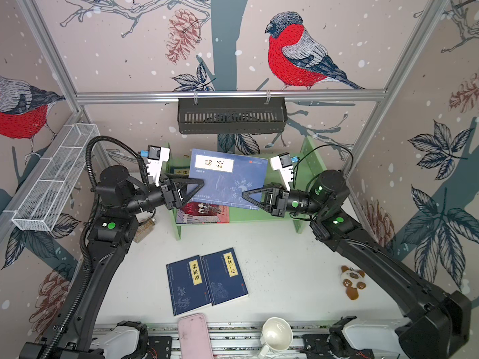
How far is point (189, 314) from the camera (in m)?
0.804
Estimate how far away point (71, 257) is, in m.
0.949
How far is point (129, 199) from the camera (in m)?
0.523
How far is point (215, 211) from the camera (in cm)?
92.1
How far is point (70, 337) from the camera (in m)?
0.387
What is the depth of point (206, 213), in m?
0.919
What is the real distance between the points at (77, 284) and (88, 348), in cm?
10.6
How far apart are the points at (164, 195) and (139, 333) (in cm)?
38.8
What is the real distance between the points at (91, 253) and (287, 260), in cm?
70.4
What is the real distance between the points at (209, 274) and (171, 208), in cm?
43.3
